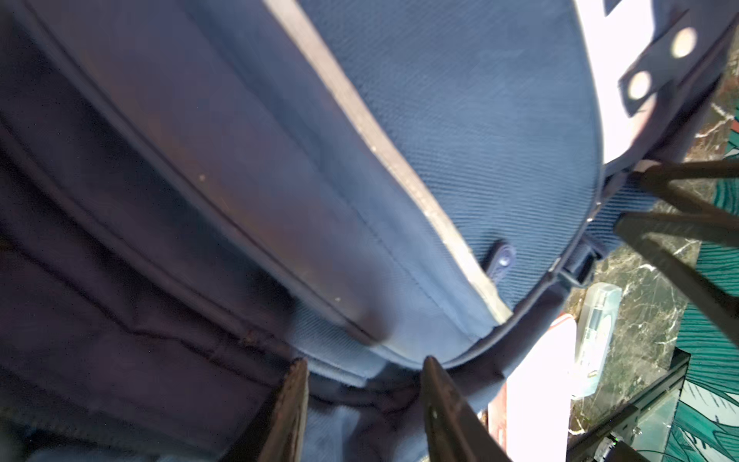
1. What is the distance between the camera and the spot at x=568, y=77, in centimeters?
Around 11.2 centimeters
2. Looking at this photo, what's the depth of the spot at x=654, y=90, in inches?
Around 6.1 inches
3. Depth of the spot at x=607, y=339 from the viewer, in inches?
Around 11.7 inches
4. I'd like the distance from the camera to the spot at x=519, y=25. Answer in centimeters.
Around 9.2 centimeters
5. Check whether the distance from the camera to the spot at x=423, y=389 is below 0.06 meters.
Nope
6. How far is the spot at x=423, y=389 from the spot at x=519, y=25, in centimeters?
Around 12.6 centimeters
